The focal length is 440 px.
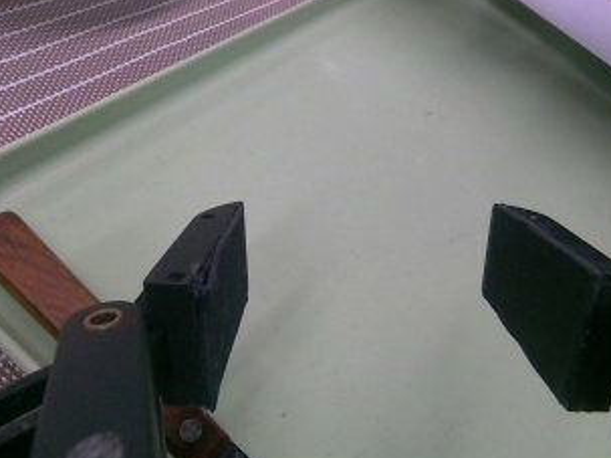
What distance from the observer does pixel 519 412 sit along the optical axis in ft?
0.535

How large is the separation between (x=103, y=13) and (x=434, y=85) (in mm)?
180

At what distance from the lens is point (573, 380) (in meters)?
0.075

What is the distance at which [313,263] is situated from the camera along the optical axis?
172 mm

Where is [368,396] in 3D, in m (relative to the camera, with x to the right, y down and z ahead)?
(0.022, 0.058, 0.151)

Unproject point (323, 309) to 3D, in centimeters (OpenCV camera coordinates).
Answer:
(0.7, 3.0, 16.3)

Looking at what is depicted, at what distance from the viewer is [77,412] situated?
0.052 m

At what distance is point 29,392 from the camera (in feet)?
0.216

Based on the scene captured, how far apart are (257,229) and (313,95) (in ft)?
0.282

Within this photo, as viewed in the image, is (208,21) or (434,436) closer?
(434,436)

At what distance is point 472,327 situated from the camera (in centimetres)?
17.7

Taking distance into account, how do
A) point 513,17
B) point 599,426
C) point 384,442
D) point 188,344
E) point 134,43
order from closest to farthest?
point 188,344, point 384,442, point 599,426, point 134,43, point 513,17

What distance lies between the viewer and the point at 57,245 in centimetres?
14.8

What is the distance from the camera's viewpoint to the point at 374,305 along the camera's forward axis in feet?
0.559

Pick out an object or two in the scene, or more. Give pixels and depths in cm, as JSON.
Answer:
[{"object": "wooden-handled knife", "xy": [21, 265], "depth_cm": 13.2}, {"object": "green tray", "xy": [380, 120], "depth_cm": 22.7}]

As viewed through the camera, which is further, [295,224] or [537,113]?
[537,113]

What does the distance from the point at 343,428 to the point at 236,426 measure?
0.115 feet

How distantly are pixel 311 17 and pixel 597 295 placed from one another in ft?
0.743
